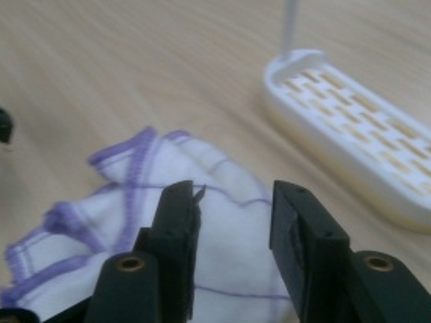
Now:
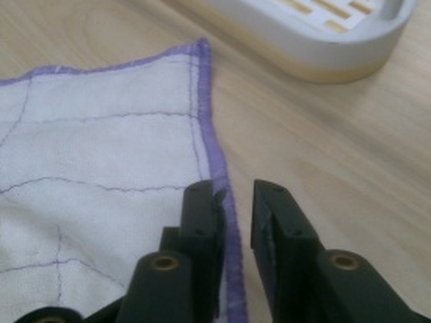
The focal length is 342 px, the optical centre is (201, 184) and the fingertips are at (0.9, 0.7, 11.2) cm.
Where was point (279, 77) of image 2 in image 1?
[380, 220]
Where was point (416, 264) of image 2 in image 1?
out of view
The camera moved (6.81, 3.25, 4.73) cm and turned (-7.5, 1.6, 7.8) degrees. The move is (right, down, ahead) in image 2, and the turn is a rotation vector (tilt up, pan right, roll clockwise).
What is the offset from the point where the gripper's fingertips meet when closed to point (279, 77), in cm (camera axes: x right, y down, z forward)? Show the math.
Match in image 1: (380, 220)
Lens distortion: small
Corrected for the turn = (380, 220) rotated by (7.5, -1.6, -7.8) degrees = (368, 151)
Shift in x = 368 - 279 = 89 px
Pixels from centre = 368 - 201 = 167 px
Depth = (focal length * move right - pixels from centre * move ahead) / shift = (342 * 6.81 - 167 * 4.73) / 89 = (2329.02 - 789.91) / 89 = 1539.11 / 89 = 17.3 cm
Right of the camera = (x - centre x) * depth / focal length = (279 - 201) * 17.3 / 342 = 3.9 cm
Down from the camera = (y - centre y) * depth / focal length = (77 - 184) * 17.3 / 342 = -5.4 cm
Offset = (right, down, depth) - fingertips = (3.9, -5.4, 17.3) - (0.9, 0.7, 11.2) = (3.0, -6.1, 6.1) cm
If I closed now, would that point be between the fingertips? no
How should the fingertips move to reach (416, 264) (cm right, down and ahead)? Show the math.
Match in image 1: out of view, so can't triangulate
Estimated depth ~ 12.4 cm
Right of the camera = (x - centre x) * depth / focal length = (416 - 201) * 12.4 / 342 = 7.8 cm
Down from the camera = (y - centre y) * depth / focal length = (264 - 184) * 12.4 / 342 = 2.9 cm
Offset = (right, down, depth) - fingertips = (7.8, 2.9, 12.4) - (0.9, 0.7, 11.2) = (6.9, 2.2, 1.2) cm
If I closed now, would that point be between the fingertips? no
